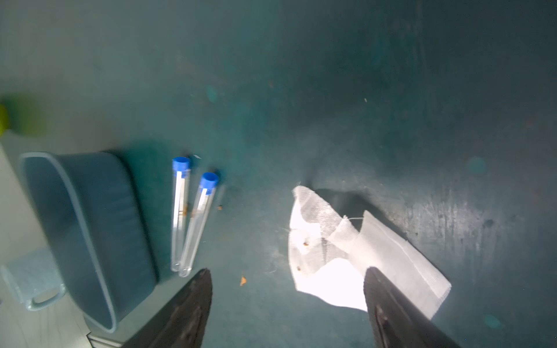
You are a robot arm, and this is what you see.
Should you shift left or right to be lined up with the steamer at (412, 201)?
No steamer in this image.
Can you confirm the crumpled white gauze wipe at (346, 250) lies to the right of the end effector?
Yes.
